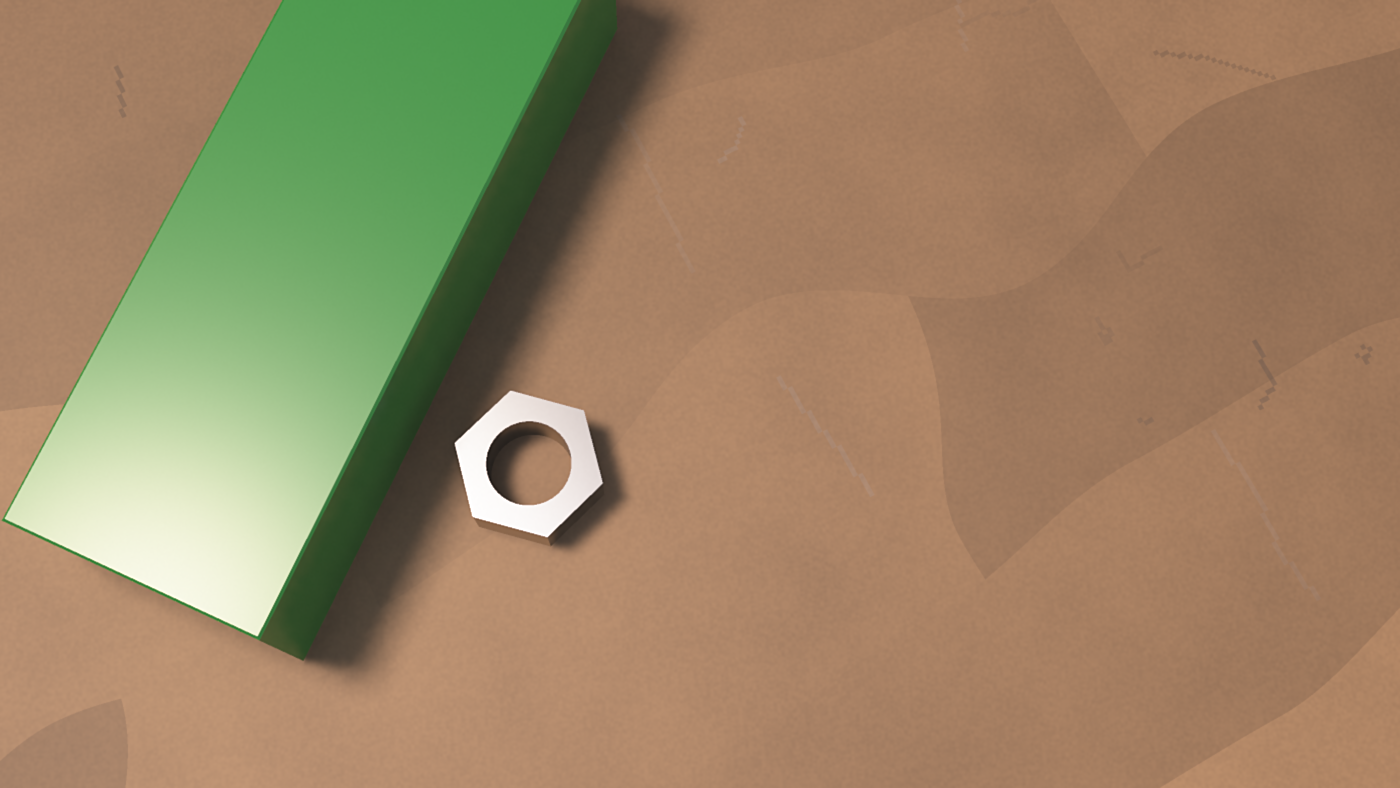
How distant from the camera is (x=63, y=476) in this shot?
0.258 m

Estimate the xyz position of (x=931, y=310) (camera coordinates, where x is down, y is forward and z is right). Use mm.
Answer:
(-13, 301, 35)

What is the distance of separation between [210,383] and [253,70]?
0.146ft

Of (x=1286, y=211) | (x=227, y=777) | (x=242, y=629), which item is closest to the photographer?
(x=242, y=629)

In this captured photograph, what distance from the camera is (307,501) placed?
0.848ft

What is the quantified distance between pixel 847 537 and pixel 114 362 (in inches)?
4.25

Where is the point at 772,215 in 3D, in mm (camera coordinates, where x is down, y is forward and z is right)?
(-28, 303, 11)

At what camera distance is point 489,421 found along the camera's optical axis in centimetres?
28.5

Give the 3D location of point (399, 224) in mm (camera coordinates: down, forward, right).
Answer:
(-23, 267, -41)

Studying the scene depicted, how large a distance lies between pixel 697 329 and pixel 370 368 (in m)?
0.057

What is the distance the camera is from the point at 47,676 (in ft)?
0.937

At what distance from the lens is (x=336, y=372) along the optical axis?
26.2 centimetres

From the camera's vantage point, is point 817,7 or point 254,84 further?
point 817,7

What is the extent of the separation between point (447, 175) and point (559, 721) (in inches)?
3.18

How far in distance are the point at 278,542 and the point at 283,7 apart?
75 mm

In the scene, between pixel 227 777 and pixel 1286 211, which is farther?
pixel 1286 211

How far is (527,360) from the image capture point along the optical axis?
29.7 centimetres

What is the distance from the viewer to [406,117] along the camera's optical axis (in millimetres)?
270

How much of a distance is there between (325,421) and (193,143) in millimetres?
67

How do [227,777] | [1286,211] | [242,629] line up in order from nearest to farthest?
[242,629] < [227,777] < [1286,211]

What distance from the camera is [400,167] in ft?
0.881

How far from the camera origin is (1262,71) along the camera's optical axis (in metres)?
0.310
